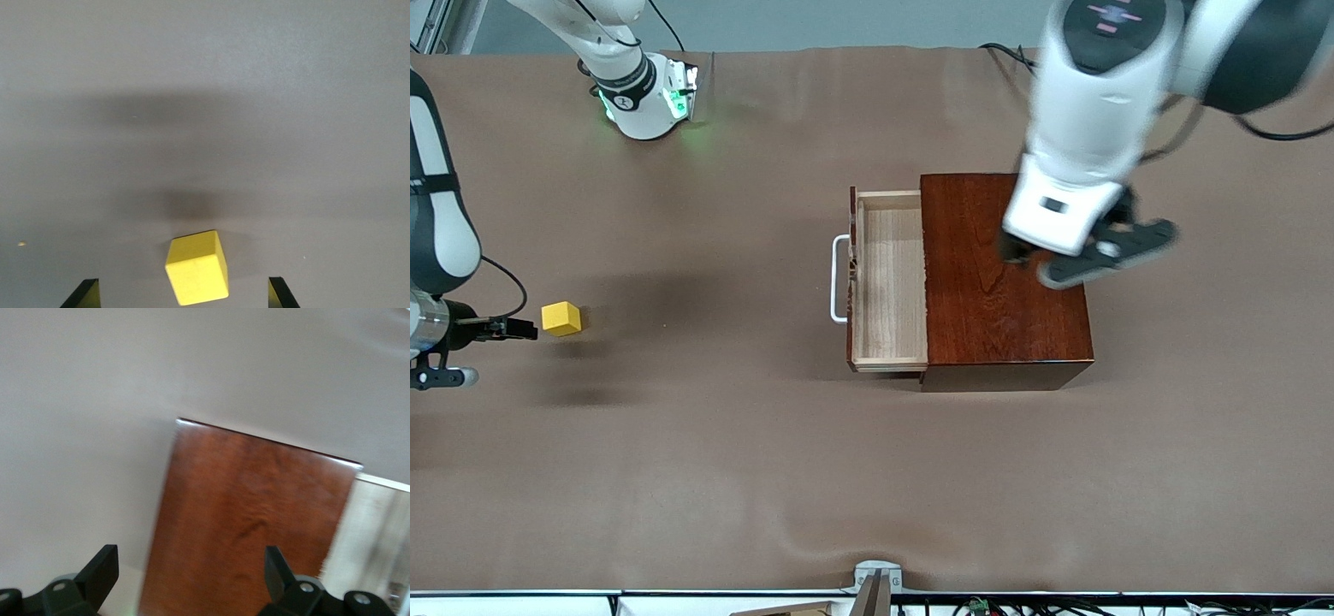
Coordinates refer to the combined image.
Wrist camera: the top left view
sideways move needed to align with the block near column 196, row 267, in inches? Return JSON. Count right as positive.
=> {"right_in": 0.2}
Is the block near column 196, row 267 beyond where the jaws end up after a 1.9 inches advance along their pointing direction? Return JSON.
=> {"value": true}
